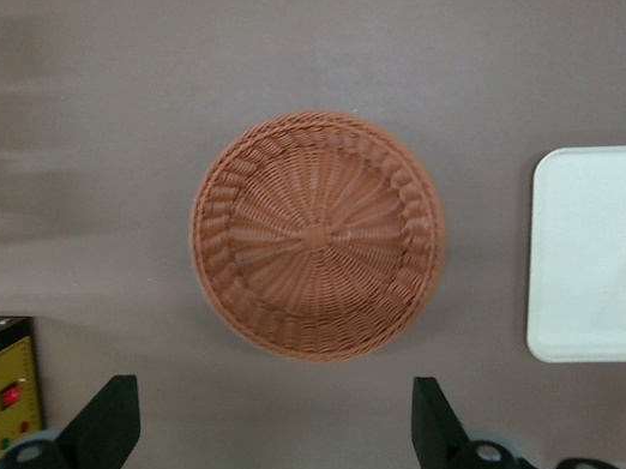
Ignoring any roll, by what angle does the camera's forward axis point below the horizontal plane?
Approx. 79 deg.

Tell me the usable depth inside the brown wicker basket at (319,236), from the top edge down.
Approx. 50 mm.

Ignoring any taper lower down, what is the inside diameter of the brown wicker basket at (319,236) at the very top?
Approx. 274 mm.

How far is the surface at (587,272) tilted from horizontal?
Approx. 0 deg.

